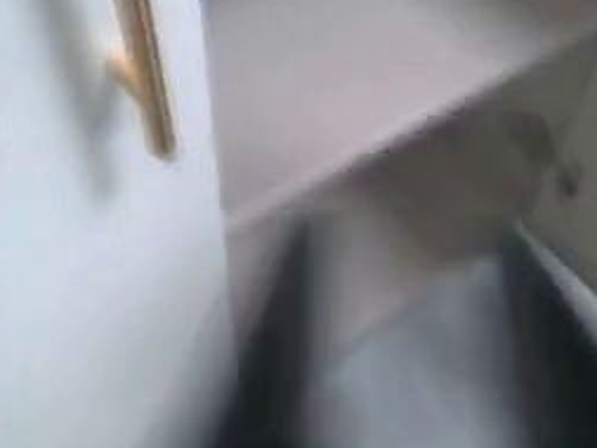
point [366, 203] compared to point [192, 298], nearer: Point [192, 298]
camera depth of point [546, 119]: 72 cm
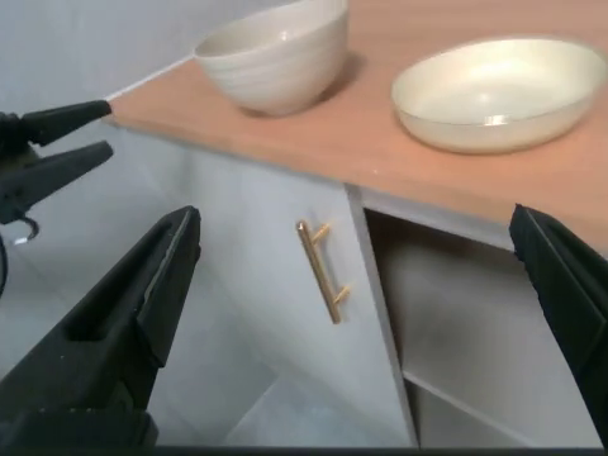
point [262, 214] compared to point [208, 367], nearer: Point [262, 214]
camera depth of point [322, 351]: 65 cm
